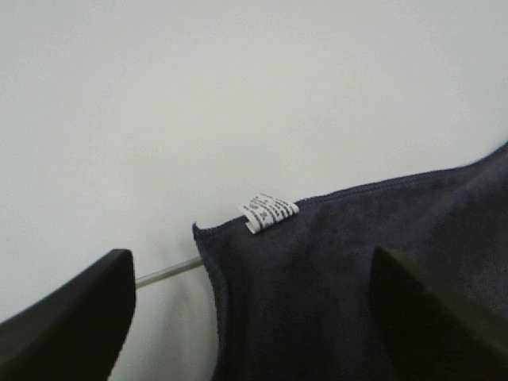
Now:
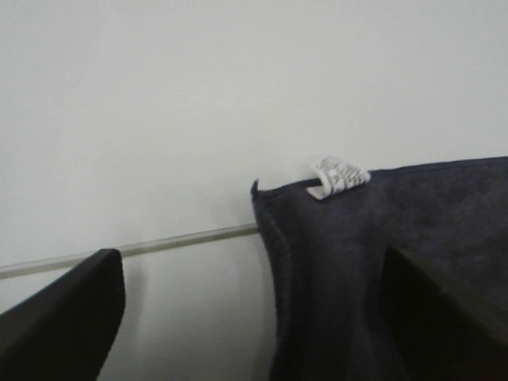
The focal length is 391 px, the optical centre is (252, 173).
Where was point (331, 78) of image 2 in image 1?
[266, 105]
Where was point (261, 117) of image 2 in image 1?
[203, 154]
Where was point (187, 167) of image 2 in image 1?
[137, 213]
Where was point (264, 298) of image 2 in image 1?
[212, 325]
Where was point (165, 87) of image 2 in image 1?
[113, 140]
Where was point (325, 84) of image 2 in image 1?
[260, 111]
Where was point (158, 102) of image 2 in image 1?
[107, 155]
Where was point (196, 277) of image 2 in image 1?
[149, 315]
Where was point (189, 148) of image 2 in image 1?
[138, 194]
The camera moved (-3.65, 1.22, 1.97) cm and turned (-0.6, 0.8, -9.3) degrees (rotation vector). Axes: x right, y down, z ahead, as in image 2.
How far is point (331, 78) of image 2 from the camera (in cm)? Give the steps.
In image 1: (266, 105)
Lens distortion: small
Without the rotation = (266, 105) rotated by (0.6, -0.8, 9.3) degrees = (272, 104)
Disparity in x = 272 - 331 = -59 px
Pixels from centre = 272 - 252 = 20 px
Depth = (focal length · move right - pixels from centre · move ahead) / disparity = (391 · (-3.65) - 20 · 1.97) / (-59) = (-1427.15 - 39.4) / (-59) = -1466.55 / (-59) = 24.9 cm
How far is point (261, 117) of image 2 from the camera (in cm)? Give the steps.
In image 1: (203, 154)
Lens distortion: small
Without the rotation = (203, 154) rotated by (0.6, -0.8, 9.3) degrees = (201, 142)
Disparity in x = 201 - 261 = -60 px
Pixels from centre = 201 - 252 = -51 px
Depth = (focal length · move right - pixels from centre · move ahead) / disparity = (391 · (-3.65) - (-51) · 1.97) / (-60) = (-1427.15 - (-100.47)) / (-60) = -1326.68 / (-60) = 22.1 cm
